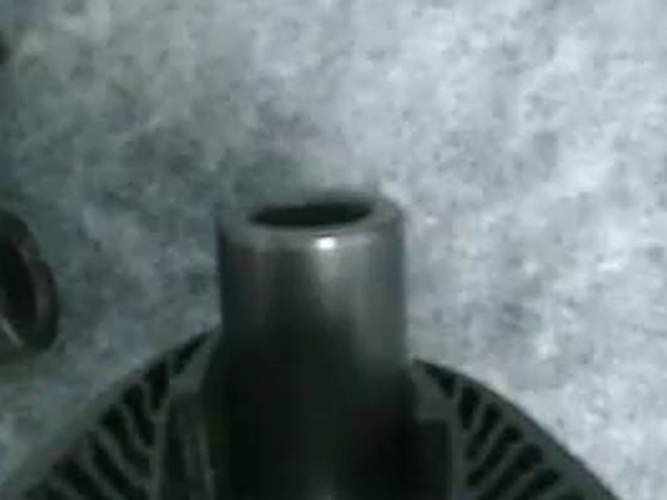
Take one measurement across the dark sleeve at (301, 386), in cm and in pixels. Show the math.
True size ≈ 2.1 cm
Opposite edges: (203, 386), (415, 386)
Apparent size = 415 − 203 = 212 px
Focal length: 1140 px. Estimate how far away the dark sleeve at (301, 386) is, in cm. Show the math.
Distance from the camera = focal length × true size / apparent size = 1140 × 2.1 / 212 = 11.3 cm
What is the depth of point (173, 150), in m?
0.141
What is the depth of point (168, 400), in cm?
10.9
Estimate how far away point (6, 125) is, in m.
0.144
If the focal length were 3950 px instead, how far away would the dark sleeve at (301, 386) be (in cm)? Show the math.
Distance from the camera = focal length × true size / apparent size = 3950 × 2.1 / 212 = 39.1 cm
